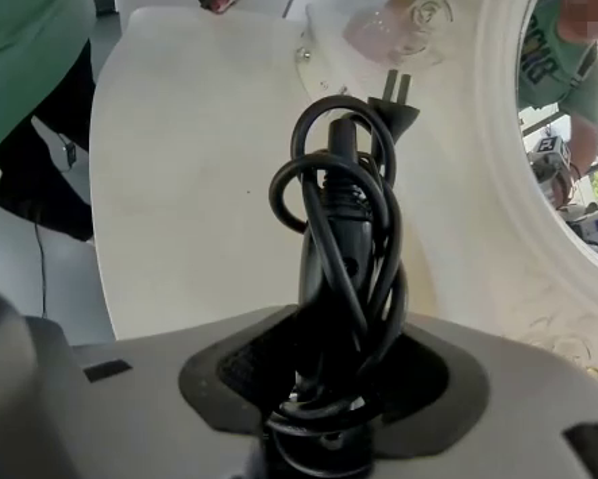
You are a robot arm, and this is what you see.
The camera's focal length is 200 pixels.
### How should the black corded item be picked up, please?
Gently, keeping the looped cord together.

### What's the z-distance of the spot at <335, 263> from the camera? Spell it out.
Eight centimetres

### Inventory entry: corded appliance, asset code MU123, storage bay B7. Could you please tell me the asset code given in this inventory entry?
The asset code in the entry is MU123.

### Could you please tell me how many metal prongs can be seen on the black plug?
Two prongs can be seen on the plug.

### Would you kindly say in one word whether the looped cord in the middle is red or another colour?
Black

